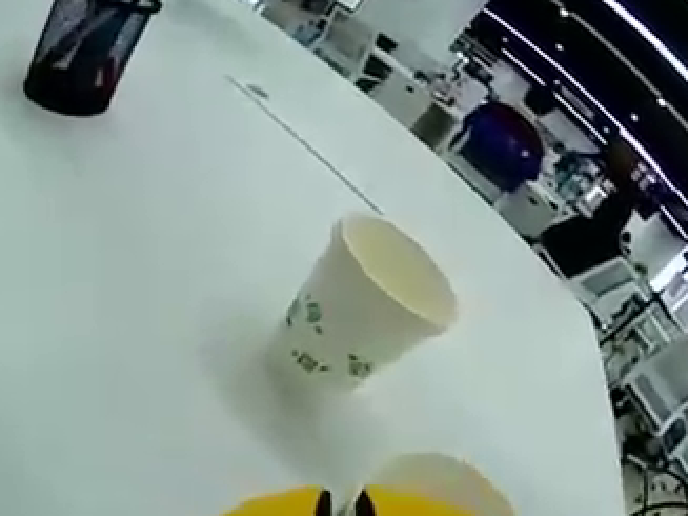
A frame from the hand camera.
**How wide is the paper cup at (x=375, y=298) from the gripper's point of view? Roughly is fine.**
2 inches

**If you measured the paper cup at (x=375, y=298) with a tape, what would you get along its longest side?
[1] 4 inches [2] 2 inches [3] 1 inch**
[1]

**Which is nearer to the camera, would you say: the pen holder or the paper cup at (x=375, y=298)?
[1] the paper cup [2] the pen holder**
[1]

